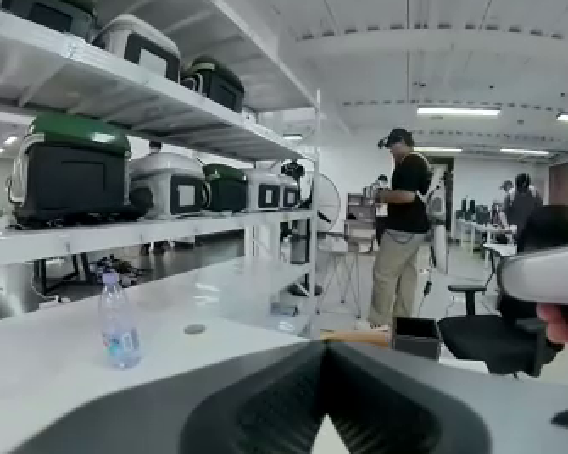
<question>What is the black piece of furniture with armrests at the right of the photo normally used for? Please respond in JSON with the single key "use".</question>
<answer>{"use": "sitting"}</answer>
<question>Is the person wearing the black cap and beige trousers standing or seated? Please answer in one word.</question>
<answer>Standing</answer>
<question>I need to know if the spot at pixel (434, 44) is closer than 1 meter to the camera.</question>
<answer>no</answer>
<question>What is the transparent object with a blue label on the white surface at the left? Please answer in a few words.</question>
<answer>A plastic bottle</answer>
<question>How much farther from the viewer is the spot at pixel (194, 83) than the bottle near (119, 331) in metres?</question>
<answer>0.44 meters</answer>
